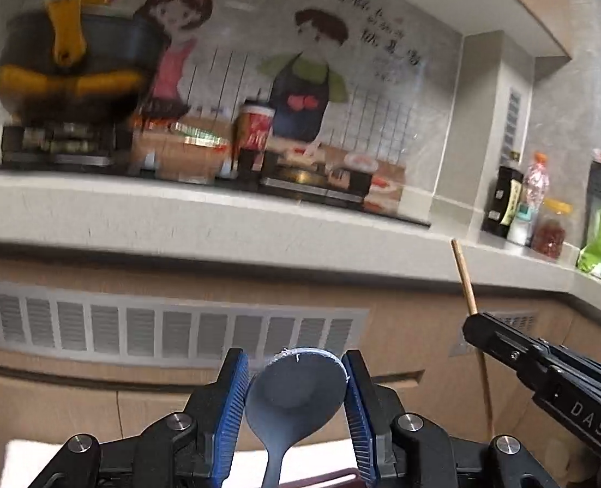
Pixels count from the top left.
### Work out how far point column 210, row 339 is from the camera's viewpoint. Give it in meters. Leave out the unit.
0.333

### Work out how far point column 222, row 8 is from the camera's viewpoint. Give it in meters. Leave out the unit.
0.696

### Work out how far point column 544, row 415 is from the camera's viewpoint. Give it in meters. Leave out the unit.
0.570

